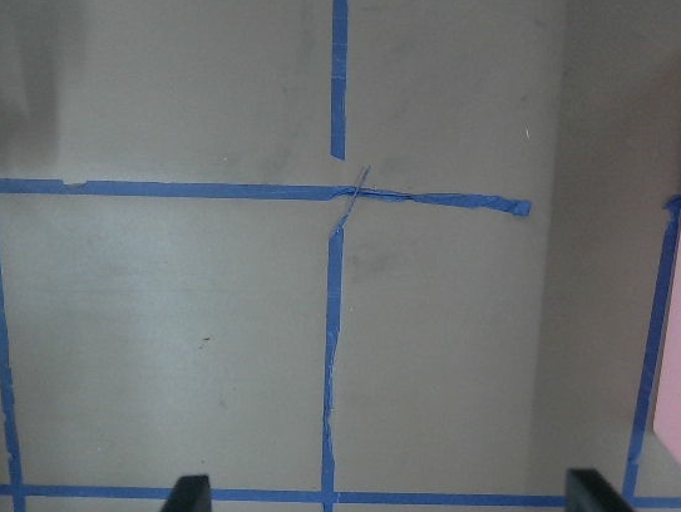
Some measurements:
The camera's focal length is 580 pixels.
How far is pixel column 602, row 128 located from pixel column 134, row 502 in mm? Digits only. 447
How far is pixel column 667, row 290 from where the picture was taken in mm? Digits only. 419
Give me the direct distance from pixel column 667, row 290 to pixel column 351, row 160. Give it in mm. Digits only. 246
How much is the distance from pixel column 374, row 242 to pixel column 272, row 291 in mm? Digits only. 81
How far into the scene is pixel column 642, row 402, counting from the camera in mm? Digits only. 437
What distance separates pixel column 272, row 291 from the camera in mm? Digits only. 420
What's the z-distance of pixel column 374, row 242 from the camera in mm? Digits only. 413
